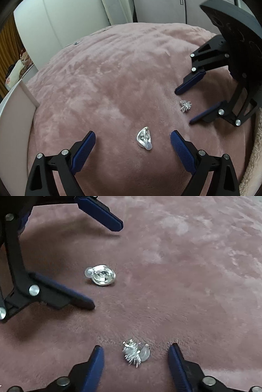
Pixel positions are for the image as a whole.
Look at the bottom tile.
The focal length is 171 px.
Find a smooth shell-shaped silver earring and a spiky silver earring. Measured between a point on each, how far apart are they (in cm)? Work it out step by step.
Smooth shell-shaped silver earring: pixel (102, 275), depth ≈ 15.1 cm
Spiky silver earring: pixel (136, 352), depth ≈ 11.8 cm
Offset in the image plane ≈ 6.8 cm
Depth offset = 15.1 - 11.8 = 3.3 cm
Total distance = sqrt(offset in the image plane^2 + depth offset^2) = sqrt(6.8^2 + 3.3^2) = 7.6 cm
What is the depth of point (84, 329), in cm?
12.7
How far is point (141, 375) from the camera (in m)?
0.11
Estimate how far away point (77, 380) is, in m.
0.08
